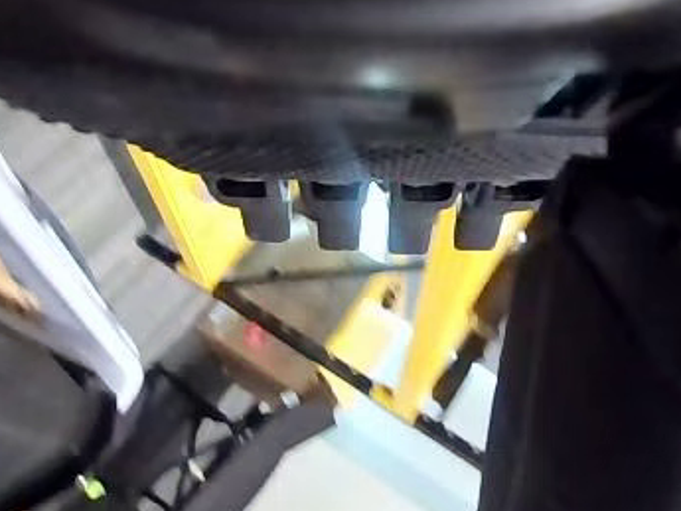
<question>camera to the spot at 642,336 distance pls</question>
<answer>~4.7 cm</answer>
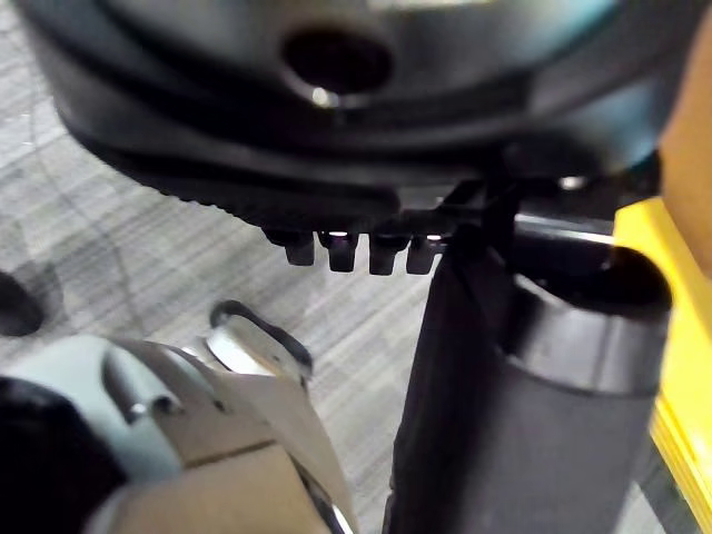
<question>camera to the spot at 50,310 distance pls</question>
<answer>~51.7 cm</answer>
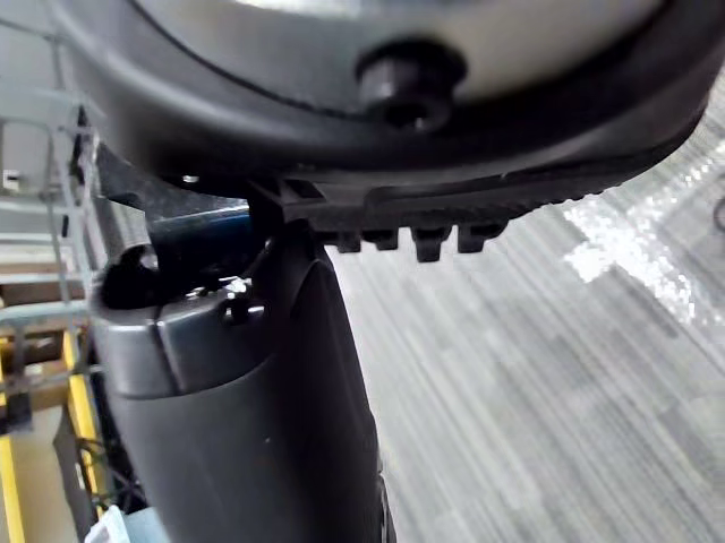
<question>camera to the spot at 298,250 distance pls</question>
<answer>~6.8 cm</answer>
